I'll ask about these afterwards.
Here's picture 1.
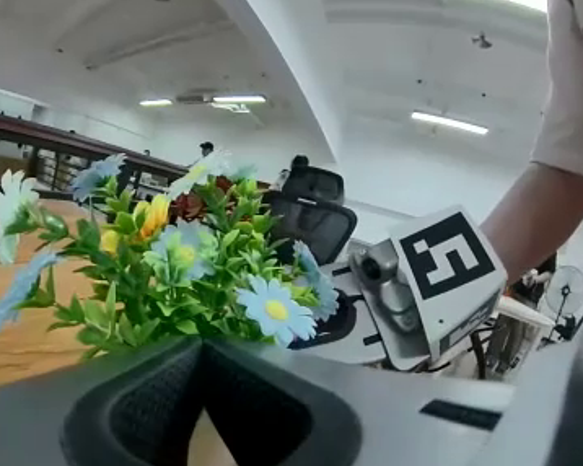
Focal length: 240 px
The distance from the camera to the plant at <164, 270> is 0.11 m.
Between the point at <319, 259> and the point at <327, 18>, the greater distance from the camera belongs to the point at <327, 18>.
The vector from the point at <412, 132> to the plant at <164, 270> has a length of 6.03 m.
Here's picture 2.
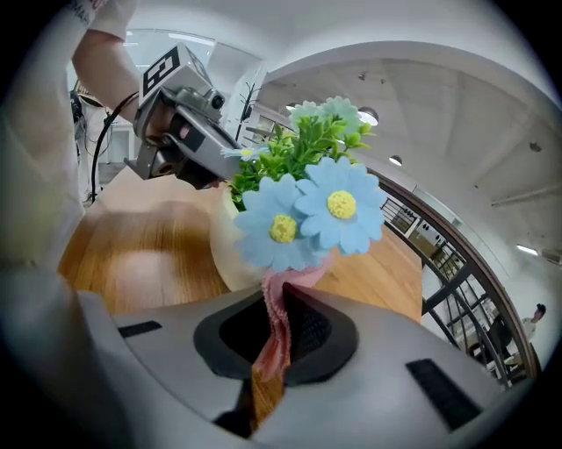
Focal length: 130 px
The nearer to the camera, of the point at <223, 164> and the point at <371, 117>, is the point at <223, 164>.
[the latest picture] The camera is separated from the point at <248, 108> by 1.91 m.
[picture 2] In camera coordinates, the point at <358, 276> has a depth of 0.22 m.
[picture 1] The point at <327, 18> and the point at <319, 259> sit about 3.17 m from each other.
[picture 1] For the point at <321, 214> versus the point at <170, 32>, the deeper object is the point at <170, 32>.
